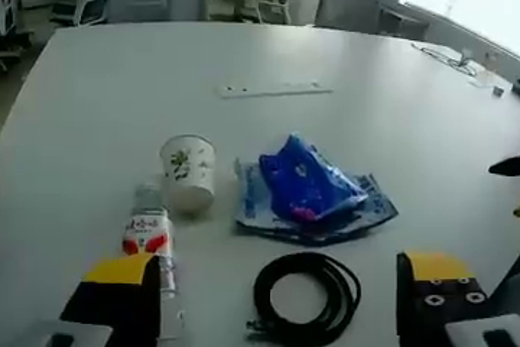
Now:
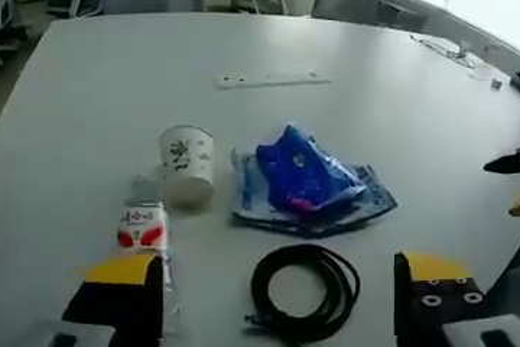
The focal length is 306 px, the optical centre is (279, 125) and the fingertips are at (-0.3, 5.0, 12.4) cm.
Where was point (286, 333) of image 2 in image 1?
[288, 339]
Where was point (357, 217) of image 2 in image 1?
[359, 226]
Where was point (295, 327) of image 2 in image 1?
[296, 333]
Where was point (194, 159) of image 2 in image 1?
[193, 168]
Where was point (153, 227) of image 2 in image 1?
[158, 235]
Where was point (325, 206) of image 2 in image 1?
[327, 214]
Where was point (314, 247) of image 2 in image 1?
[316, 255]
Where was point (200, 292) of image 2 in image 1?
[203, 299]
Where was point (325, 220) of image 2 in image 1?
[327, 229]
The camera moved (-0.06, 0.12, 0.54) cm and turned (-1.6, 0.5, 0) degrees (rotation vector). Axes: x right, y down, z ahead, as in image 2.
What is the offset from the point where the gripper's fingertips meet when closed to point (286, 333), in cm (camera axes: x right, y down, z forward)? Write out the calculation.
Match in image 1: (288, 339)
Lens distortion: too large to triangulate
Estimated depth ≈ 23.6 cm
Right of the camera ≈ 0.7 cm
Down from the camera ≈ 19.3 cm
Offset = (right, down, depth) − fingertips = (0.7, 19.3, 23.6) − (-0.3, 5.0, 12.4) = (1.0, 14.3, 11.2) cm
Between the fingers? no
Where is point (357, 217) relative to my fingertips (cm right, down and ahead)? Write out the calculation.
Match in image 1: (359, 226)
Lens distortion: small
With the camera's turn undone = (359, 226) rotated by (1.6, -0.5, 0) degrees = (355, 216)
Disparity in x = 355 − 357 = -2 px, too small to triangulate
Estimated depth ≈ 36.4 cm
Right of the camera ≈ 9.9 cm
Down from the camera ≈ 11.7 cm
Offset = (right, down, depth) − fingertips = (9.9, 11.7, 36.4) − (-0.3, 5.0, 12.4) = (10.2, 6.7, 24.0) cm
Between the fingers? no
